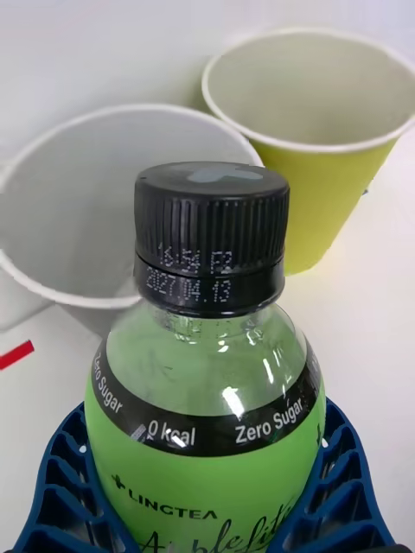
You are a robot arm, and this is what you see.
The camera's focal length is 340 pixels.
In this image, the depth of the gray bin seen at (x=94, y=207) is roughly 0.351 m.
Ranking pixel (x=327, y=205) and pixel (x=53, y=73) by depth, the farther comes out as pixel (x=327, y=205).
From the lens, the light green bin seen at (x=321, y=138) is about 0.440 m away.
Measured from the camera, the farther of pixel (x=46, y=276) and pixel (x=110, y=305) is pixel (x=46, y=276).
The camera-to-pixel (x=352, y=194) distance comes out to 0.334 m.
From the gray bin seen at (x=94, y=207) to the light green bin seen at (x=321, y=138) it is 0.300 m.
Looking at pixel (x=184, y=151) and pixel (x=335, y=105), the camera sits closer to pixel (x=184, y=151).
